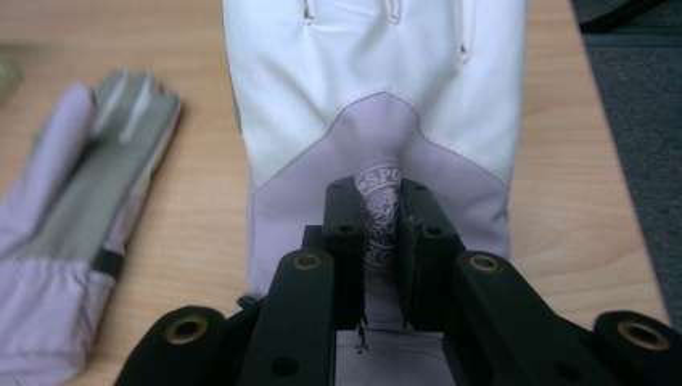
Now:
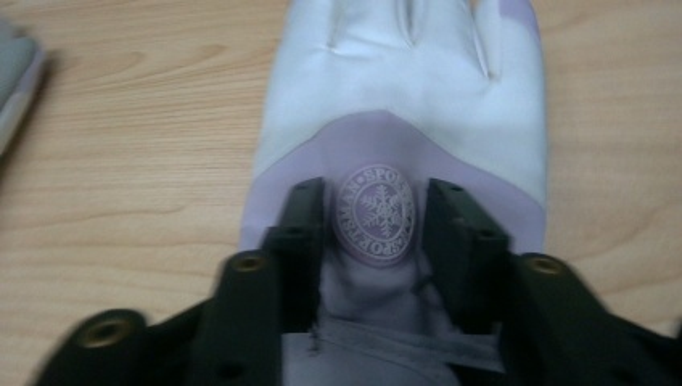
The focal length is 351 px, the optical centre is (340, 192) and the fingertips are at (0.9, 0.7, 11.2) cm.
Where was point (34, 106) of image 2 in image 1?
[173, 138]
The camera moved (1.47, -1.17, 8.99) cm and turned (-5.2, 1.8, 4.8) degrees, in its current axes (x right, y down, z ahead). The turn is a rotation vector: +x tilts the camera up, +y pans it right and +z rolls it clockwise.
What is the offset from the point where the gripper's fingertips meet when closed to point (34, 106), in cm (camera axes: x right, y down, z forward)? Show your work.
Match in image 1: (173, 138)
Lens distortion: small
Corrected for the turn = (173, 138) rotated by (5.2, -1.8, -4.8) degrees = (151, 119)
Disparity in x = 151 − 34 = 117 px
Pixels from centre = 151 − 340 = -189 px
Depth = (focal length × move right − pixels from centre × move ahead) ÷ disparity = (351 × 1.47 − (-189) × 8.99) ÷ 117 = (515.97 − (-1699.11)) ÷ 117 = 2215.08 ÷ 117 = 18.9 cm
Right of the camera = (x − centre x) × depth ÷ focal length = (34 − 340) × 18.9 ÷ 351 = -16.5 cm
Down from the camera = (y − centre y) × depth ÷ focal length = (106 − 192) × 18.9 ÷ 351 = -4.6 cm
Offset = (right, down, depth) − fingertips = (-16.5, -4.6, 18.9) − (0.9, 0.7, 11.2) = (-17.4, -5.3, 7.7) cm
Would the fingertips close on that exact spot? no
